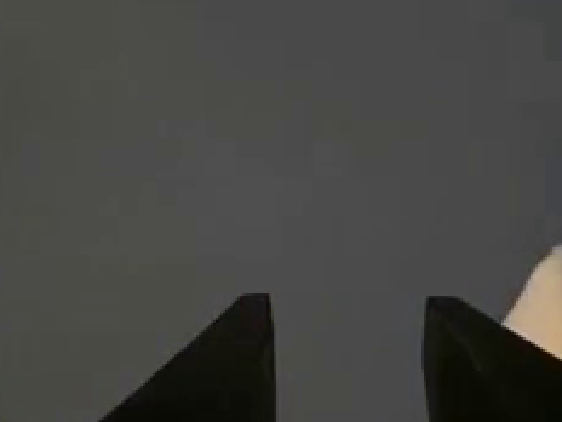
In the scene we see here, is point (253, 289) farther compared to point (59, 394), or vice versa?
point (59, 394)

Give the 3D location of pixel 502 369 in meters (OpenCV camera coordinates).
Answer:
(0.023, 0.016, 0.082)

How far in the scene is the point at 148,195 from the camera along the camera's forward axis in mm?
320

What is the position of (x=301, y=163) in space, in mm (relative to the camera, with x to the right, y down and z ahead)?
(7, -16, 259)

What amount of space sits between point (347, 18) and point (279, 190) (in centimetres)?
6.2

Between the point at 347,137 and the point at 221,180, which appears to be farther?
the point at 221,180

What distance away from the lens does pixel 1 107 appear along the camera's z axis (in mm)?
402

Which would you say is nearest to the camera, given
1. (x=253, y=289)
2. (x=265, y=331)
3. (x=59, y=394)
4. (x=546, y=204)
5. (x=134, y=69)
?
(x=265, y=331)

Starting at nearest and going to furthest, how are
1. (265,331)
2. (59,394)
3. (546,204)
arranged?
(265,331) → (546,204) → (59,394)

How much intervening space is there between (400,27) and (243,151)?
0.078 m

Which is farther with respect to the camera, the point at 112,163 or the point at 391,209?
the point at 112,163

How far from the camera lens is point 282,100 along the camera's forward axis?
0.861 ft

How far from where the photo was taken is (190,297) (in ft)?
1.012

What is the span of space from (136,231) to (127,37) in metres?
0.080

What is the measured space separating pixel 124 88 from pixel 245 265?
9.7 cm

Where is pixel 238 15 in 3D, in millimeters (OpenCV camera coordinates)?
(-15, -68, 273)

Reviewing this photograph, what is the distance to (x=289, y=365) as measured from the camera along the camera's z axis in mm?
272

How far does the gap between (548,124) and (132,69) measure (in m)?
0.180

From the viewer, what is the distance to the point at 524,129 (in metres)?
0.202

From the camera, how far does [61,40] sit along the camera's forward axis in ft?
1.165

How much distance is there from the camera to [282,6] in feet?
0.847

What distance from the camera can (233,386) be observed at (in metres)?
0.076

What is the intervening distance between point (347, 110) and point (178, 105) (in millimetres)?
84
